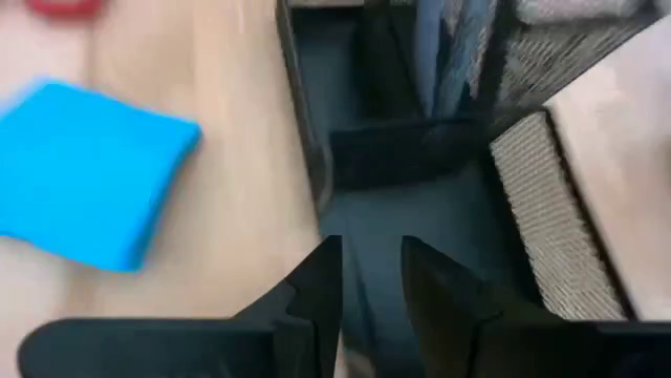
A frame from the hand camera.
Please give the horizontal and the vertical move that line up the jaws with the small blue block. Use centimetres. Just 11.4 cm to the left and 2.0 cm up.
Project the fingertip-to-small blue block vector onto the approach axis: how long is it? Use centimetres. Approximately 4.4 cm.
